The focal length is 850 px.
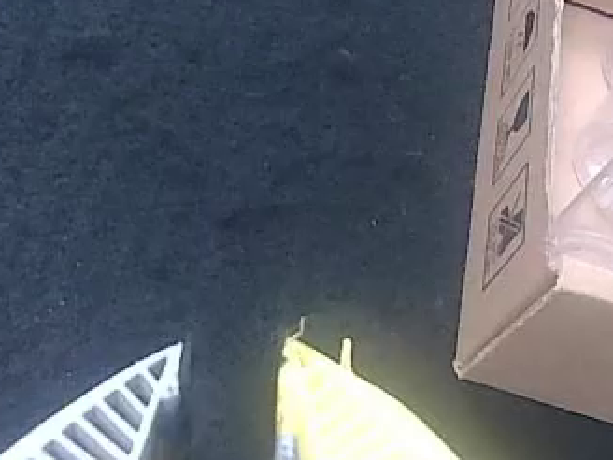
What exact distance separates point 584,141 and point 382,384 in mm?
104

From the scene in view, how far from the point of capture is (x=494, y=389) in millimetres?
207

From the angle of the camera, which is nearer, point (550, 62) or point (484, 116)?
point (550, 62)

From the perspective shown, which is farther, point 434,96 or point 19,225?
point 434,96

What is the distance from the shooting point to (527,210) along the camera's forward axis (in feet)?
0.60

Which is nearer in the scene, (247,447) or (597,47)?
(247,447)

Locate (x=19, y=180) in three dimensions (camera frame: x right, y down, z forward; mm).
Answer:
(-71, -12, 209)

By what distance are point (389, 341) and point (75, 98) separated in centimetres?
10.4

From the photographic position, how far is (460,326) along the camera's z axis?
212 mm

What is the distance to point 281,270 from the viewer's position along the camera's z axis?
0.693ft

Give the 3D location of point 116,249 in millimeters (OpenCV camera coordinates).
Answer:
(-46, 5, 205)

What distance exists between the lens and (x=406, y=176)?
0.23 meters

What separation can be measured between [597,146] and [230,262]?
118 mm

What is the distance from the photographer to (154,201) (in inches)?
8.42

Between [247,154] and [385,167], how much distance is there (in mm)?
39

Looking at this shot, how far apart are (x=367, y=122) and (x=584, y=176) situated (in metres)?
0.06

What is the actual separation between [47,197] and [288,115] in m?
0.07

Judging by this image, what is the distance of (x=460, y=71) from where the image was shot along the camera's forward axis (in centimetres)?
25.9

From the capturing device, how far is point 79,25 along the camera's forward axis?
0.24 metres

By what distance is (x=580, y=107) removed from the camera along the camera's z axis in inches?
10.27

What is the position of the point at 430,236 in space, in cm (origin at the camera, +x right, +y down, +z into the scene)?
(3.3, 0.2, 22.6)
